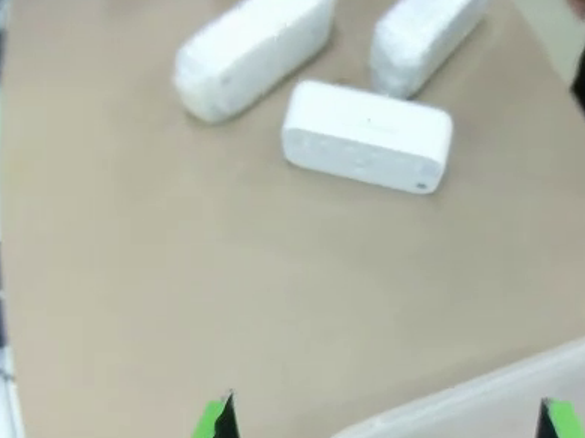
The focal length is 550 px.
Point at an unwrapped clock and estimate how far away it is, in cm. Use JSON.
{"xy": [366, 134], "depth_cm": 41.7}
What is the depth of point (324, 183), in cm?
47.8
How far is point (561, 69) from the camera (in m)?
1.69
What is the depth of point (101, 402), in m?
0.40
